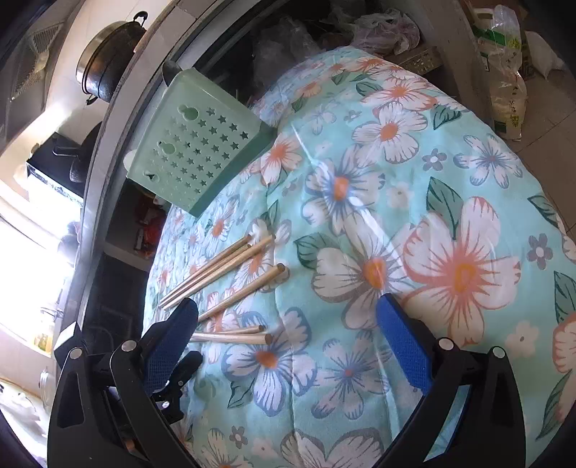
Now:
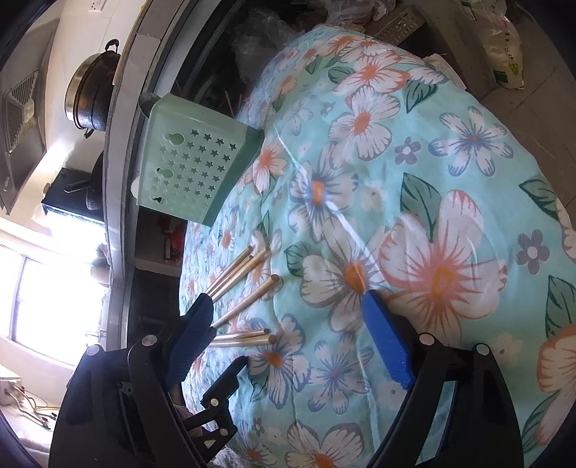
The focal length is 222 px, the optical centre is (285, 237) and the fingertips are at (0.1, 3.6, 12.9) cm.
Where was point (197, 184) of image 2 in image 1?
[196, 168]
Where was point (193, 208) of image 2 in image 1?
[184, 193]
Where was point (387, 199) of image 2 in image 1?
[413, 199]
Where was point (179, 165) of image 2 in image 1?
[184, 142]
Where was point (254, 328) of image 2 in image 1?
[245, 324]
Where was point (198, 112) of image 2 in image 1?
[218, 93]
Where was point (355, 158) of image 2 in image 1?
[382, 160]
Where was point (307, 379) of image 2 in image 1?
[312, 381]
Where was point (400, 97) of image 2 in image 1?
[427, 115]
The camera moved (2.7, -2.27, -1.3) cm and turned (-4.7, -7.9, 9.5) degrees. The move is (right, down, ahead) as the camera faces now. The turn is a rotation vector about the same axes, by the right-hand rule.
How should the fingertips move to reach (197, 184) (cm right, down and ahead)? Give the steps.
Same point in image 1: (196, 168)
Lens distortion: too large to triangulate
Depth by eye: about 28.9 cm
Right of the camera: about -12.3 cm
Down from the camera: about -7.5 cm
From the fingertips = (right, down, depth) - fingertips = (-12.3, -7.5, 28.9) - (0.1, 3.6, 12.9) = (-12.4, -11.1, 16.0) cm
If I closed now, would that point be between the fingertips? no
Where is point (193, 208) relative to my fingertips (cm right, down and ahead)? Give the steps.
Same point in image 1: (184, 193)
Lens distortion: too large to triangulate
Depth by eye: about 32.6 cm
Right of the camera: about -14.5 cm
Down from the camera: about -4.7 cm
From the fingertips = (right, down, depth) - fingertips = (-14.5, -4.7, 32.6) - (0.1, 3.6, 12.9) = (-14.6, -8.3, 19.7) cm
If I closed now, would that point be between the fingertips? no
